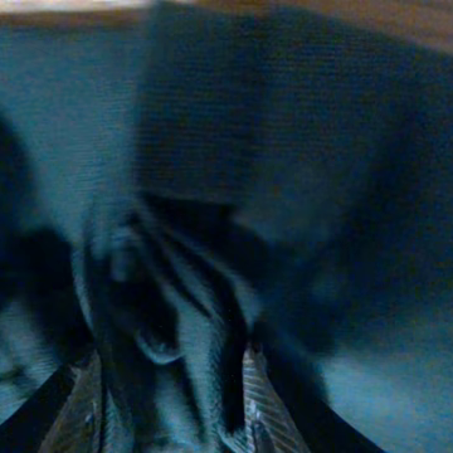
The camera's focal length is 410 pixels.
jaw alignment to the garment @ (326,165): 4 centimetres right; 4 centimetres up
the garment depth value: 10 centimetres
